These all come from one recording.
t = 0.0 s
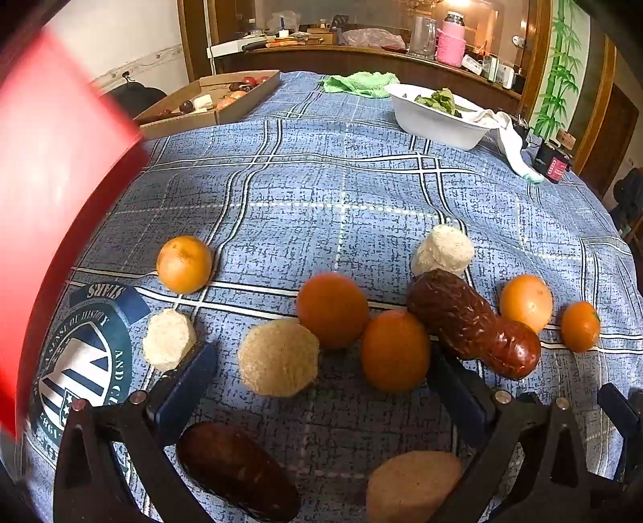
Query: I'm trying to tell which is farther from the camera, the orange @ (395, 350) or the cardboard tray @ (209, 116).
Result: The cardboard tray.
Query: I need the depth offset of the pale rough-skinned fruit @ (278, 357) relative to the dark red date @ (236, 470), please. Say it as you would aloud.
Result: Three centimetres.
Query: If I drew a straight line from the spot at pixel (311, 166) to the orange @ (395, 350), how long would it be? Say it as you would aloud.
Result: Seventeen centimetres.
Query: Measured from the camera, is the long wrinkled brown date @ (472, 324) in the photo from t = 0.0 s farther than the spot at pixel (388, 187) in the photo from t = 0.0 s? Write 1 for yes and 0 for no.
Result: 0
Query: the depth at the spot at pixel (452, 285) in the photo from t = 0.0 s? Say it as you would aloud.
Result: Eight centimetres.
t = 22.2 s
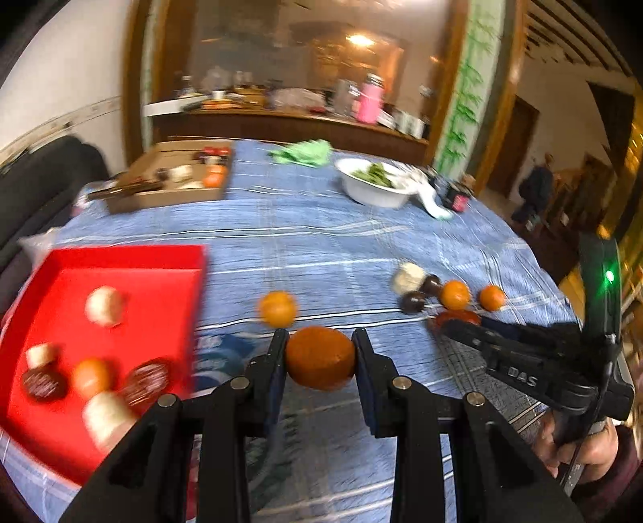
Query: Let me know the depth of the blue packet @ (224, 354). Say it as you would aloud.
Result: Eighteen centimetres.
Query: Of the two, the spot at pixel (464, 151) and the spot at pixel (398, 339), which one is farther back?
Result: The spot at pixel (464, 151).
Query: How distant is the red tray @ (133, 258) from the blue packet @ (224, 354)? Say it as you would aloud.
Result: Fifteen centimetres.
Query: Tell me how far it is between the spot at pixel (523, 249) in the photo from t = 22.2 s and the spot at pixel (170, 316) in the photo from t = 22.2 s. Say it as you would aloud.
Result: Fifty-nine centimetres.
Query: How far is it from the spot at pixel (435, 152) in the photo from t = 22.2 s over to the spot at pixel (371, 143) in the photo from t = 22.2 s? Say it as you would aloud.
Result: Twenty-five centimetres.
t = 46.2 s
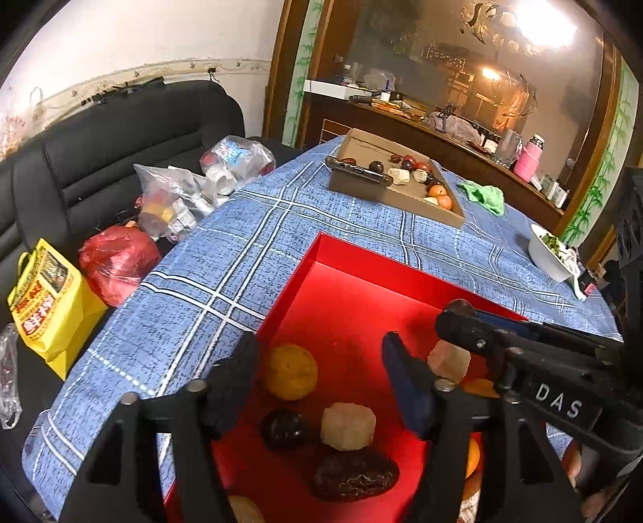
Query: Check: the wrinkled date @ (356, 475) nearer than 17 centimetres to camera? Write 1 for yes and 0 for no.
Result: 1
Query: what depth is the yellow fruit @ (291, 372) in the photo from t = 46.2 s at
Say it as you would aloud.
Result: Thirteen centimetres.
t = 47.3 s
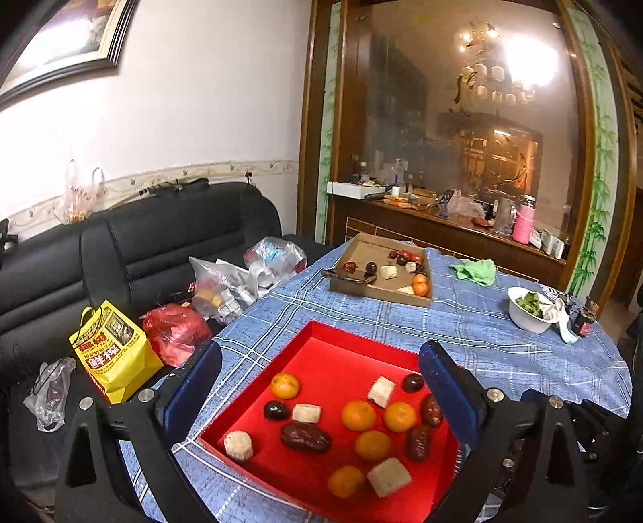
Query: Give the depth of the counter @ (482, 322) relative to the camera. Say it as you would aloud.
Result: Forty centimetres.
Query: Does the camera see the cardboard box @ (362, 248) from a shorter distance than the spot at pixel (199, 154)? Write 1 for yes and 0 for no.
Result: 1
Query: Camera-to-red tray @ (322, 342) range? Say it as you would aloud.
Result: Thirty-six centimetres.
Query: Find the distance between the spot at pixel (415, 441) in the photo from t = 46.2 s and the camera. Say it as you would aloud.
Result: Twelve centimetres.
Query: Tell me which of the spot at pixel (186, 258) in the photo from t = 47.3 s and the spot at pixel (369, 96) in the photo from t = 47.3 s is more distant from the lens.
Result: The spot at pixel (369, 96) in the photo from t = 47.3 s.
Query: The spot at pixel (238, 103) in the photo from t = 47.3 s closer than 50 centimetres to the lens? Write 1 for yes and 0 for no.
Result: 0
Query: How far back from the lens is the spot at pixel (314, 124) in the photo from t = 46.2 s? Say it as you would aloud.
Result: One hundred one centimetres.
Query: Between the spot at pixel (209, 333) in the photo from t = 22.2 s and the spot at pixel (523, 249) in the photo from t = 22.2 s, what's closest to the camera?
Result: The spot at pixel (209, 333) in the photo from t = 22.2 s.
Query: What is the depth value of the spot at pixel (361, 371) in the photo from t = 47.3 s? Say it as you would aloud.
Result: Thirty-one centimetres.
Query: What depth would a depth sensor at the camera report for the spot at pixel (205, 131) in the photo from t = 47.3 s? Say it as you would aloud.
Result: One hundred eight centimetres.
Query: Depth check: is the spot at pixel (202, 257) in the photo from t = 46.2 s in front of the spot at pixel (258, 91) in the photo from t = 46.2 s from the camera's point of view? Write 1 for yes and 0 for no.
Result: 1
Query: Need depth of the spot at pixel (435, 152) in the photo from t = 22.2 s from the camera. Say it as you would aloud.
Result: Seventy-eight centimetres.
